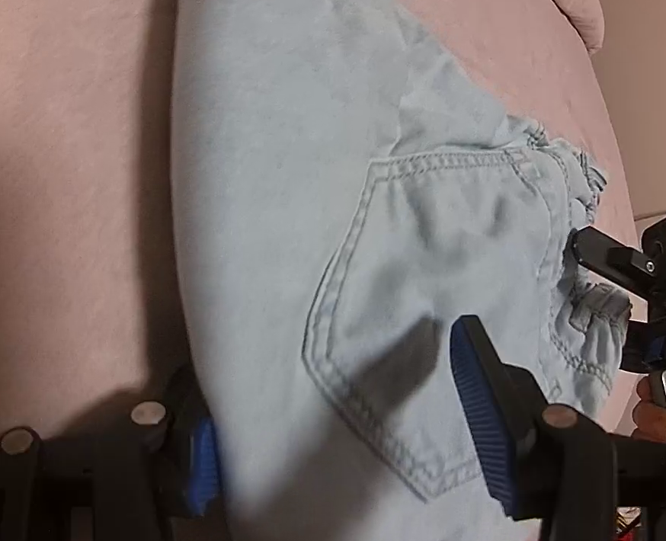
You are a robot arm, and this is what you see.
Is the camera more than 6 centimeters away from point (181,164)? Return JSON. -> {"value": true}
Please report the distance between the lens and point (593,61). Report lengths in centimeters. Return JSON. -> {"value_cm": 102.5}
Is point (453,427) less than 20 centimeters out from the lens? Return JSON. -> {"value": true}
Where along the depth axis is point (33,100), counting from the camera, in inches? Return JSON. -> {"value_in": 3.1}
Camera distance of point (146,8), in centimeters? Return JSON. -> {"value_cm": 10.1}
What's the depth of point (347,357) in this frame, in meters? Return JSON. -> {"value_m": 0.108}
